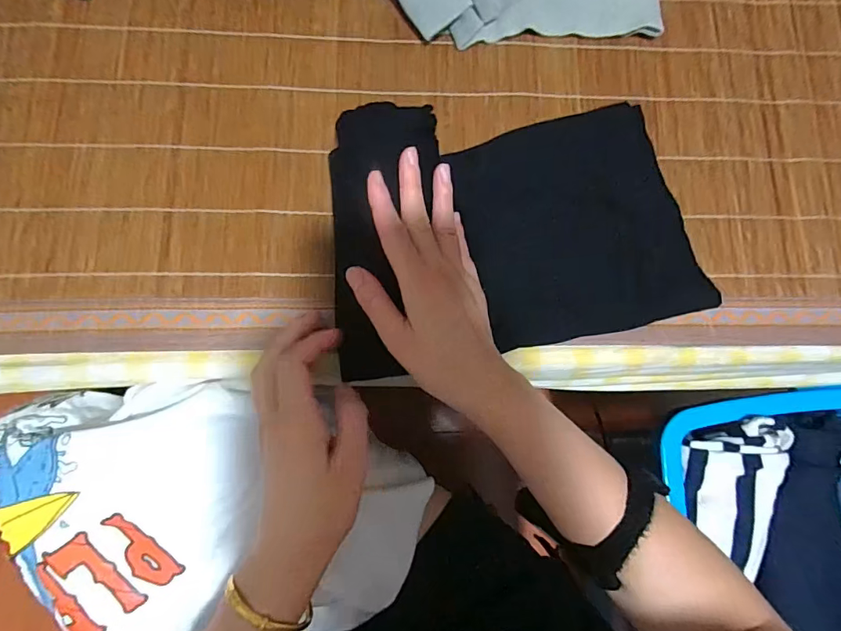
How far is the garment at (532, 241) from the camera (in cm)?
35.8
